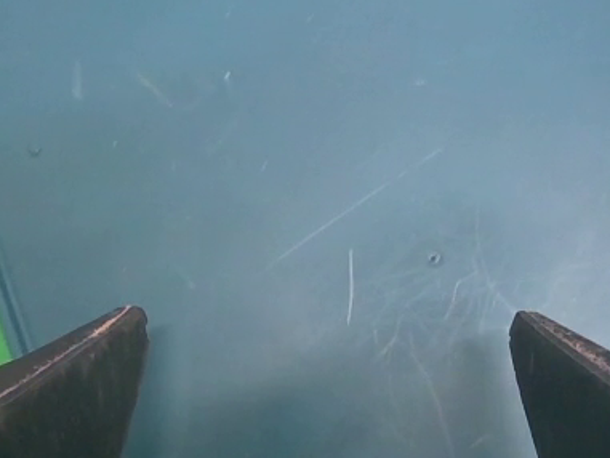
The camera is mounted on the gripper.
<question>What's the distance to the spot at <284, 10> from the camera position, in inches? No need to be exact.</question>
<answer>8 inches.</answer>
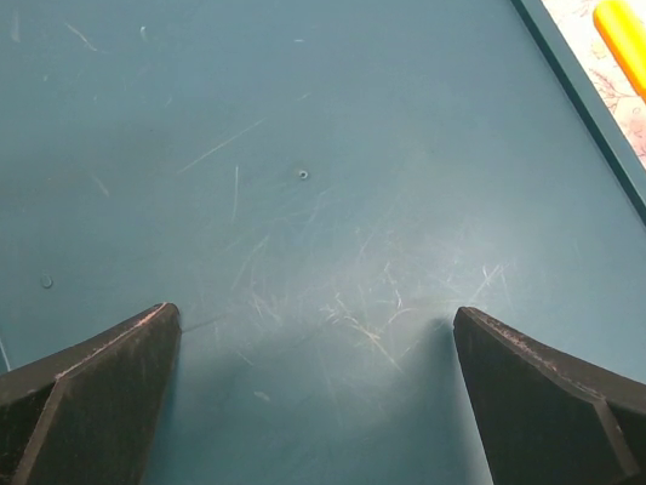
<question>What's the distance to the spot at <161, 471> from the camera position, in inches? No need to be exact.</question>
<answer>6 inches.</answer>
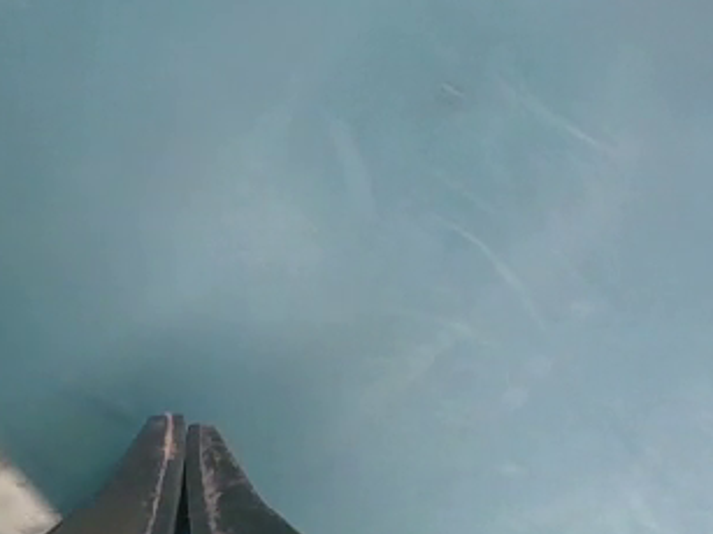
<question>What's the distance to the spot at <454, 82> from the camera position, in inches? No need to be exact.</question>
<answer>8 inches.</answer>
